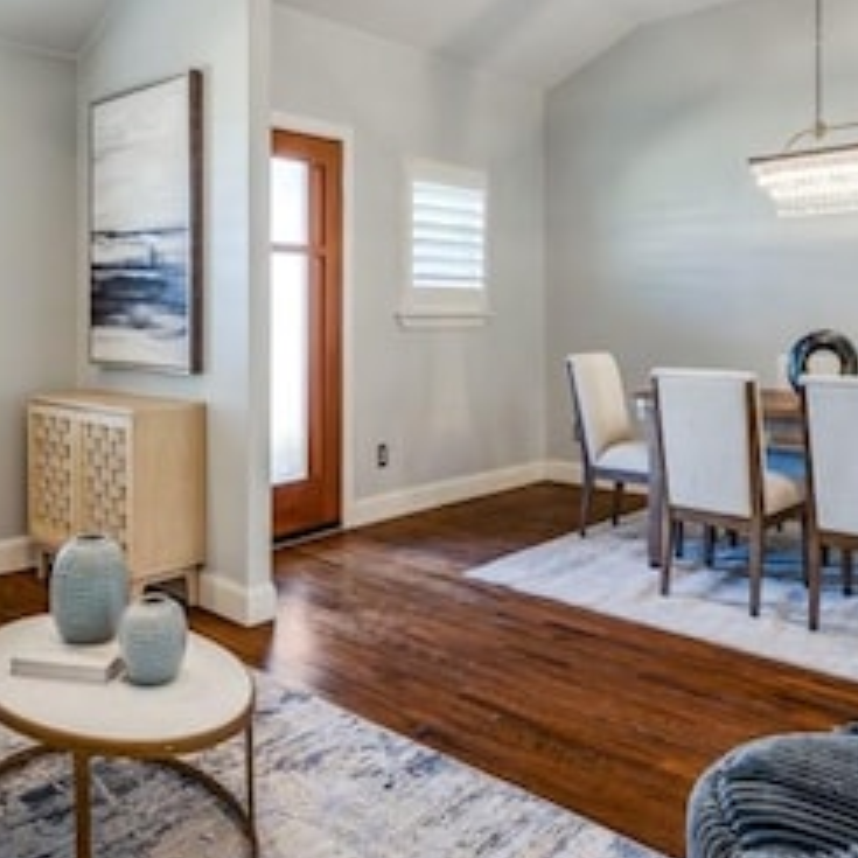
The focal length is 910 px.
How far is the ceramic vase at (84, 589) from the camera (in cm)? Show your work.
Edges: (88, 533), (88, 647)
True size ≈ 26.5 cm
Apparent size = 647 - 533 = 114 px
Depth = focal length · true size / apparent size = 910 · 26.5 / 114 = 211.5 cm
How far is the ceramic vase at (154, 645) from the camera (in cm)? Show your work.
Edges: (153, 592), (153, 688)
True size ≈ 20.5 cm
Apparent size = 688 - 592 = 96 px
Depth = focal length · true size / apparent size = 910 · 20.5 / 96 = 194.3 cm
